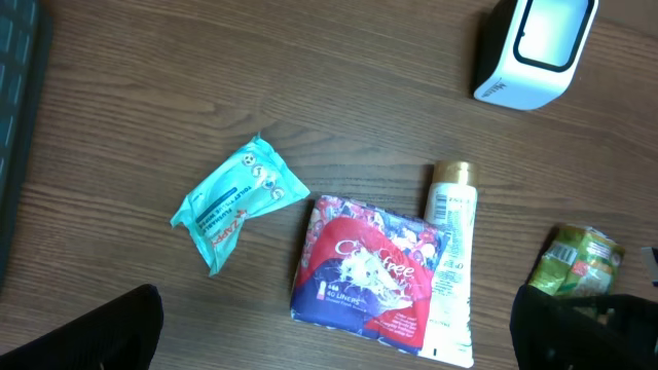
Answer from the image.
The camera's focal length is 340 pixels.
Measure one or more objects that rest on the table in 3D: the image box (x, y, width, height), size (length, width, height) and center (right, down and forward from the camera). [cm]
1. light blue packet: [171, 135, 138, 140]; [12.5, 7.7, 2.8]; [-9.3, 1.9, 33.9] cm

